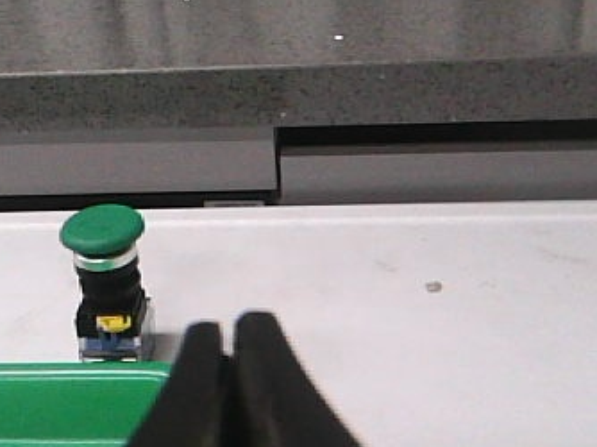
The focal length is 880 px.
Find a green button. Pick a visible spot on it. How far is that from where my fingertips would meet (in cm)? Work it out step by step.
Where the fingertips would meet: pixel (245, 385), depth ≈ 11.7 cm
Green button: pixel (99, 231), depth ≈ 39.4 cm
Ahead = object depth − fingertip depth = 39.4 − 11.7 = 27.7 cm
Right of the fingertips ≈ -5.9 cm
Down from the fingertips ≈ 0.7 cm
Distance = √(ahead² + right² + down²) = √(27.7² + (-5.9)² + 0.7²) = 28.3 cm
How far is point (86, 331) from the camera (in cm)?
40.6
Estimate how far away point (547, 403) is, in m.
0.39
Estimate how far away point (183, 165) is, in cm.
56.9
